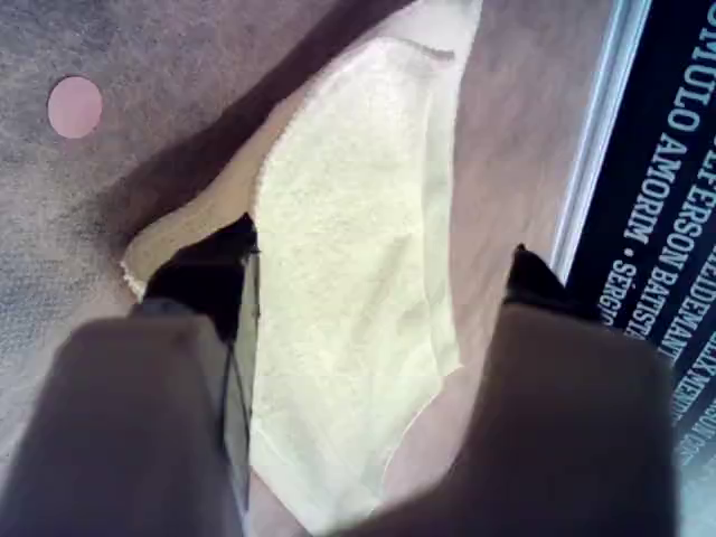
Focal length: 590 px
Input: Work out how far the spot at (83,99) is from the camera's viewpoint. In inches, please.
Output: 4.4 inches.
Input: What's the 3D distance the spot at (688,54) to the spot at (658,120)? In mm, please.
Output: My estimate is 74 millimeters.
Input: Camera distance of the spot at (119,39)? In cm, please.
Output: I'd say 11.3 centimeters.
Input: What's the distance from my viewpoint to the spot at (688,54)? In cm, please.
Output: Maybe 50.2 centimeters.
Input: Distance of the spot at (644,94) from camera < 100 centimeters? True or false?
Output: True
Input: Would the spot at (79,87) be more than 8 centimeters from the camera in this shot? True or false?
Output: True
